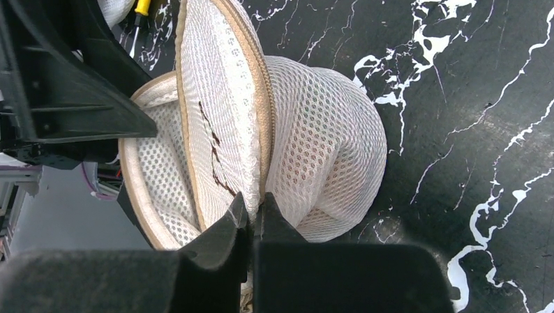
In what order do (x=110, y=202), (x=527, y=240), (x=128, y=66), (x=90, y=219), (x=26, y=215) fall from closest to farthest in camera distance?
1. (x=527, y=240)
2. (x=128, y=66)
3. (x=110, y=202)
4. (x=90, y=219)
5. (x=26, y=215)

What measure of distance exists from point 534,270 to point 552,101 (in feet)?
0.358

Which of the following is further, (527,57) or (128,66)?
(128,66)

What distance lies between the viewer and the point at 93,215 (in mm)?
517

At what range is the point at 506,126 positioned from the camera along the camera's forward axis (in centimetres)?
20.7

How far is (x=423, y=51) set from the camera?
0.240 meters

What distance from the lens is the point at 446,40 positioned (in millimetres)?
232

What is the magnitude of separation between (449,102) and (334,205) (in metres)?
0.116

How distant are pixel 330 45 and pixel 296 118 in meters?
0.145

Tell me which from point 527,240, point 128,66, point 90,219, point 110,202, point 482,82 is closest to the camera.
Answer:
point 527,240

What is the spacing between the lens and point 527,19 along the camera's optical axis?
0.206 metres

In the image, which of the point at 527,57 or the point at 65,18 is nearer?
the point at 527,57

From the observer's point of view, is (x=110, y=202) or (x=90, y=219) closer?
(x=110, y=202)

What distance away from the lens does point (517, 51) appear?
207 mm

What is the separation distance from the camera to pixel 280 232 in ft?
0.297

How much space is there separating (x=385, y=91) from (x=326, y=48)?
73 millimetres

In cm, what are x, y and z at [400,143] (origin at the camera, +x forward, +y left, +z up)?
(24.5, -9.9, 1.1)

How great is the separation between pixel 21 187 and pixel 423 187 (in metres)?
0.870

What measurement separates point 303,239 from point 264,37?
28.9cm

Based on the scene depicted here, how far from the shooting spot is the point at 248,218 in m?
0.113

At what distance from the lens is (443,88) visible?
23.1 centimetres

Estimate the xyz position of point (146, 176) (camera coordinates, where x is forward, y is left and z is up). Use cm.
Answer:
(22.9, 10.0, -1.6)

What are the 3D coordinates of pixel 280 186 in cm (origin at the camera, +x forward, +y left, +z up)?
(17.3, -0.2, -1.7)
